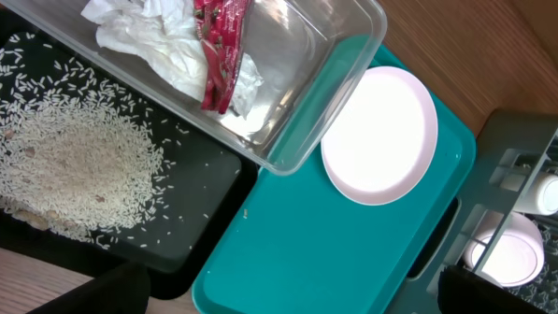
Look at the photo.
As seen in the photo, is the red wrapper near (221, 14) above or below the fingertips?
above
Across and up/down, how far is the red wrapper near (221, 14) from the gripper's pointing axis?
7.0 cm left, 7.8 cm up
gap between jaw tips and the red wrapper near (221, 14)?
27.0 cm
